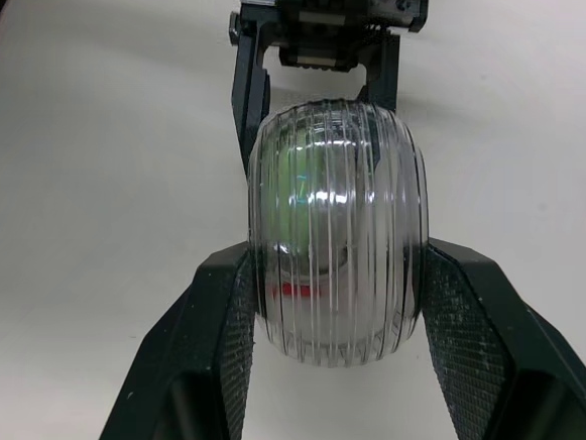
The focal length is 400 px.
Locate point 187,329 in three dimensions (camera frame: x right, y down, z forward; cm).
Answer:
(-1.7, 1.8, 6.4)

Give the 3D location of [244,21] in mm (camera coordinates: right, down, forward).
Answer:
(-20, -84, 167)

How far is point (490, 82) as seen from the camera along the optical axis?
0.233m

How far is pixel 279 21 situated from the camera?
0.165m

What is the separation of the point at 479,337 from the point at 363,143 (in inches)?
1.82

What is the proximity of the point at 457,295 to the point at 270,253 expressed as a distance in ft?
0.131

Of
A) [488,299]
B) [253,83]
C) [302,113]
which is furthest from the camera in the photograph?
[253,83]

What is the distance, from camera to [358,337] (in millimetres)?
89

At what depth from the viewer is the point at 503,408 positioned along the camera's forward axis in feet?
0.194

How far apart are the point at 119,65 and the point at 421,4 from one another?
0.157 metres

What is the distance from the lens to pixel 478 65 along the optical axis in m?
0.235

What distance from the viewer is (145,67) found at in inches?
8.51

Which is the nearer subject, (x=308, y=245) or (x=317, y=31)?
(x=308, y=245)

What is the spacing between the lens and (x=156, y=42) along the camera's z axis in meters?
0.221

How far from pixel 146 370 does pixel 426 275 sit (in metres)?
0.062

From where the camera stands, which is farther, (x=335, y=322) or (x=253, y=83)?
(x=253, y=83)

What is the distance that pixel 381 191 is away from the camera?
0.281 ft

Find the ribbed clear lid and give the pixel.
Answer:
(337, 162)
